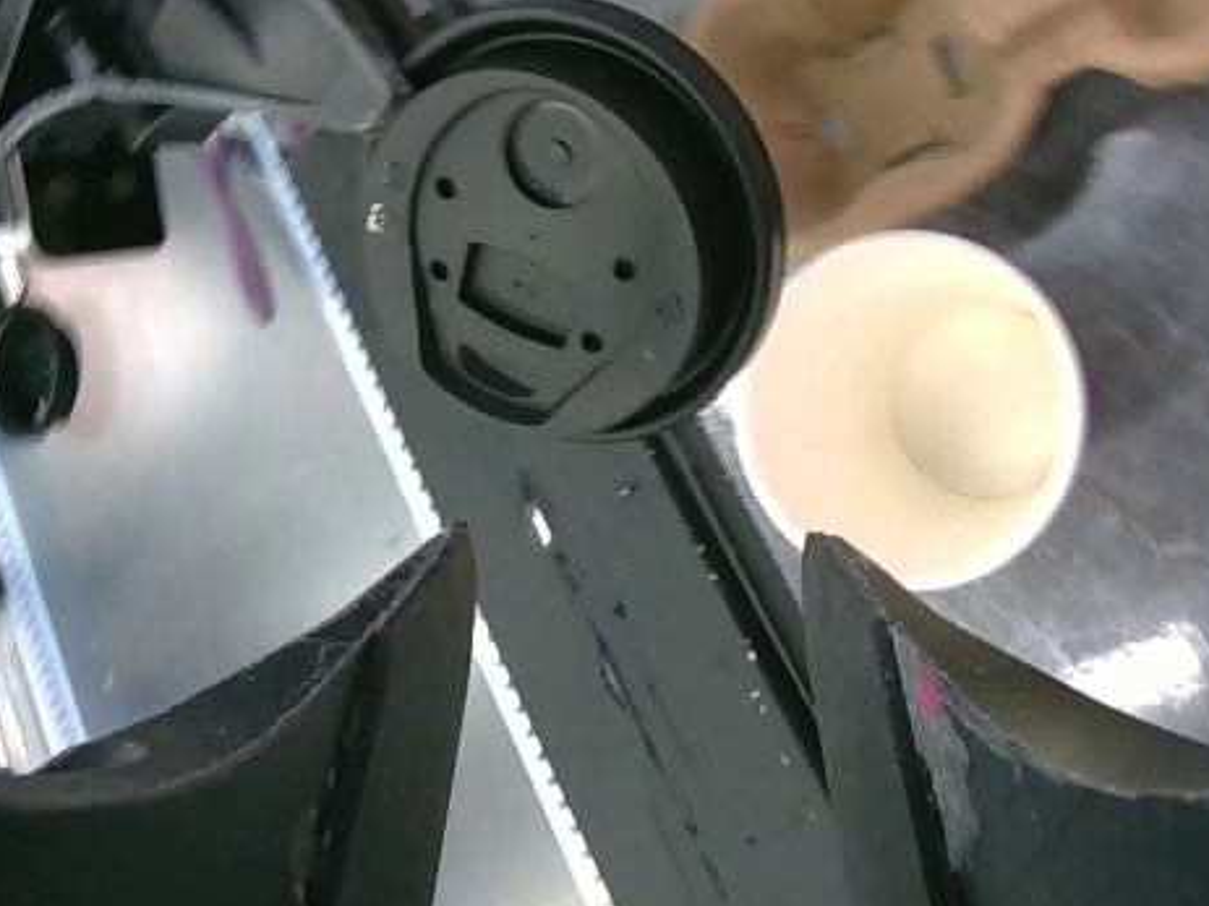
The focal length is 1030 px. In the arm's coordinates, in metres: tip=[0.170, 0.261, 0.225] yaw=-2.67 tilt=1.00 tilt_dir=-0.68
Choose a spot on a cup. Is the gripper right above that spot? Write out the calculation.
Cup: at (912, 385)
Going straight down, the gripper lands at: (1000, 483)
Gap right in the image ~ -0.029 m
Gap up in the image ~ 0.033 m
Image right, in the arm's axes = (cos(yaw), sin(yaw)) = (cos(-2.67), sin(-2.67)) = (-0.891, -0.454)
Image up, in the arm's axes = (-sin(yaw), cos(yaw)) = (0.454, -0.891)
Move = gap right * image right + gap up * image up = -0.029 * (-0.891, -0.454) + 0.033 * (0.454, -0.891) = (0.041, -0.016) m
Target = tip + move = (0.170, 0.261) + (0.041, -0.016) = (0.211, 0.245) m
Length of the move = sqrt(0.041**2 + (-0.016)**2) = 0.044 m
Lined up (within 0.02 m)? 0.044 >= 0.02, so no
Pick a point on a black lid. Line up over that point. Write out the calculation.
Black lid: at (570, 189)
Going straight down, the gripper lands at: (1000, 483)
Gap right in the image ~ -0.028 m
Gap up in the image ~ 0.061 m
Image right, in the arm's axes = (cos(yaw), sin(yaw)) = (cos(-2.67), sin(-2.67)) = (-0.891, -0.454)
Image up, in the arm's axes = (-sin(yaw), cos(yaw)) = (0.454, -0.891)
Move = gap right * image right + gap up * image up = -0.028 * (-0.891, -0.454) + 0.061 * (0.454, -0.891) = (0.053, -0.042) m
Target = tip + move = (0.170, 0.261) + (0.053, -0.042) = (0.223, 0.219) m
Length of the move = sqrt(0.053**2 + (-0.042)**2) = 0.068 m
Lined up before moving (within 0.02 m)? 0.068 >= 0.02, so no
